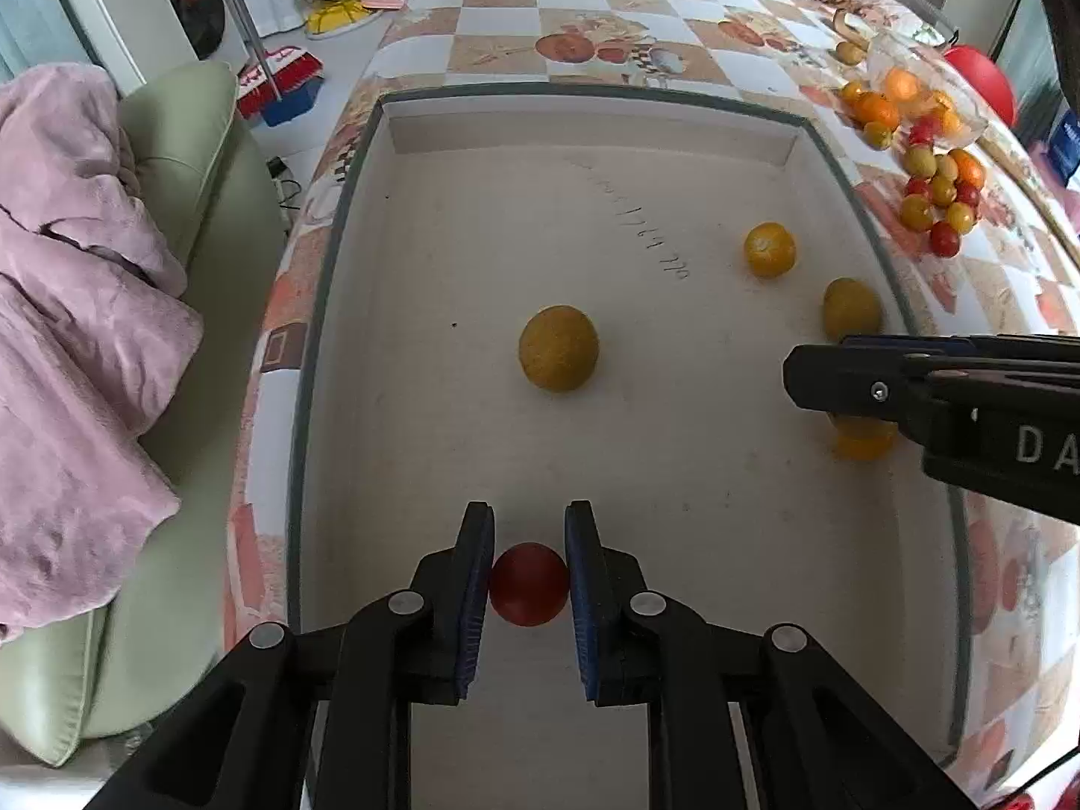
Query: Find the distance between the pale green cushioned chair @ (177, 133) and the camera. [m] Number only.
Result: 0.403
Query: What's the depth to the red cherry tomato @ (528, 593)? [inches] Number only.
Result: 4.0
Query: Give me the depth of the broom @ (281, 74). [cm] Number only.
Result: 96.8
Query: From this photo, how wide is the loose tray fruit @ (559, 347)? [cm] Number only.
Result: 2.5
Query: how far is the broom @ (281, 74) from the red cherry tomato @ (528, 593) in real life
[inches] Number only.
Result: 59.9
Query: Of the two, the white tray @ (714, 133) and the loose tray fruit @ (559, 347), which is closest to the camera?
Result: loose tray fruit
